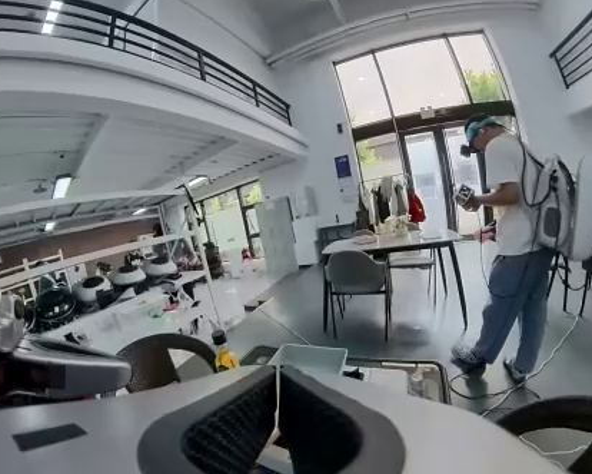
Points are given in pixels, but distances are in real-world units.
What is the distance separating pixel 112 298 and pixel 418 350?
2.306 meters

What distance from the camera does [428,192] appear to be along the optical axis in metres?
4.058

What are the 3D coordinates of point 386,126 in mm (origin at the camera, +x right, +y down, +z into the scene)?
(1891, -2302, 4190)

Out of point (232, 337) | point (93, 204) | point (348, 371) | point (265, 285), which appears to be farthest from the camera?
point (265, 285)

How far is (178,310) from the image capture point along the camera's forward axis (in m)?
2.027

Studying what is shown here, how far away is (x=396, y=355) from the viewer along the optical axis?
1.359 m

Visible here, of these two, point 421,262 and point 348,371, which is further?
point 421,262

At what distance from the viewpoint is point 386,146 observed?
4258mm

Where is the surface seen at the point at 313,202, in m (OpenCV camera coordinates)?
(0.402, -0.771, 4.857)

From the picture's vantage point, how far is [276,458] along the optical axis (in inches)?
10.14

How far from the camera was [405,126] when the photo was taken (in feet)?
13.295

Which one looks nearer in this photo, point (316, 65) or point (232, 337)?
point (232, 337)

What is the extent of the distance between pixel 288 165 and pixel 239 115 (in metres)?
2.330

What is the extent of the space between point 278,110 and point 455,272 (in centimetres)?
451.9

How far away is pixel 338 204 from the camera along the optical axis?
4.638 metres

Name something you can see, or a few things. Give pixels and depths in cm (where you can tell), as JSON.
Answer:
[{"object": "person", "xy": [519, 247]}, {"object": "pan", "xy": [311, 360], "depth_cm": 44.4}]

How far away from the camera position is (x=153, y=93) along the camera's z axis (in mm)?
1641

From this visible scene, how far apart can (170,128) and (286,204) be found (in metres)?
2.779
